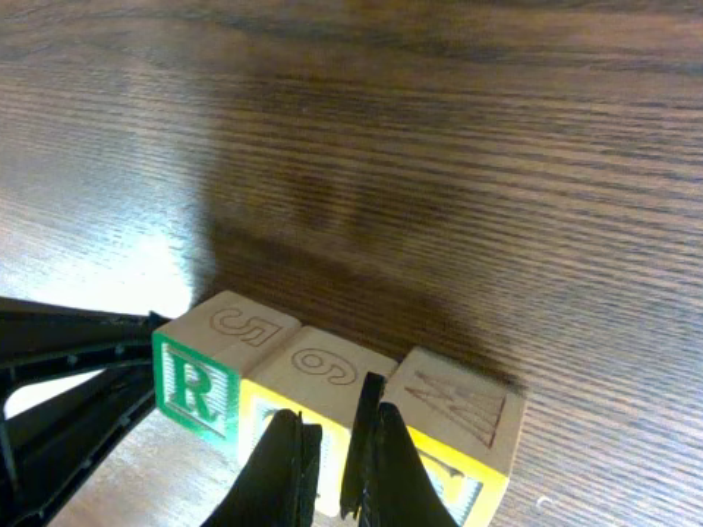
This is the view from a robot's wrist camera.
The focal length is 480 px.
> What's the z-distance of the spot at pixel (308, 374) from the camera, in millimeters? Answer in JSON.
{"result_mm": 119}
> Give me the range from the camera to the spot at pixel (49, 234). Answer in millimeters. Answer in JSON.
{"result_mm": 186}
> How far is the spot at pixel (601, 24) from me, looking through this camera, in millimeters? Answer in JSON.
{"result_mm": 88}
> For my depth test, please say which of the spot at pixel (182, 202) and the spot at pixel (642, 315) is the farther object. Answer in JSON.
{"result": "spot at pixel (182, 202)"}
